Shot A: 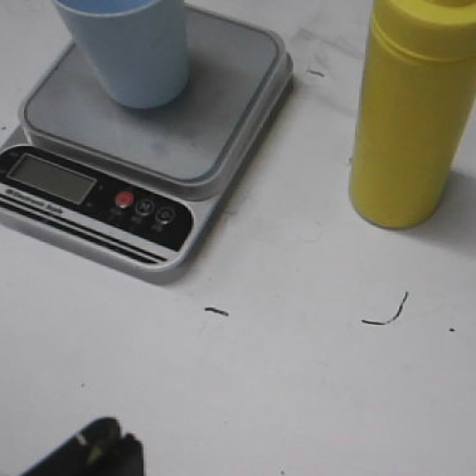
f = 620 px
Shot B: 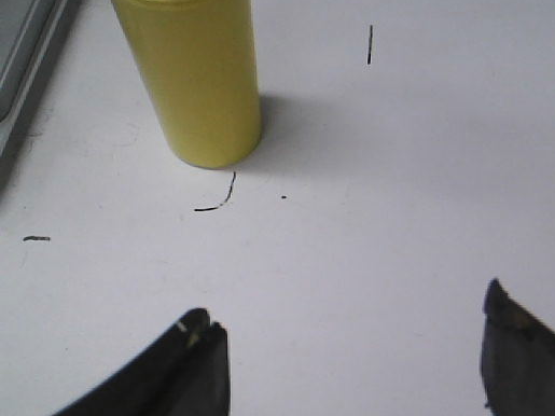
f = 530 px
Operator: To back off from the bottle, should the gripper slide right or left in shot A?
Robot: left
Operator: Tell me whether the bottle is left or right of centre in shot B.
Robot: left
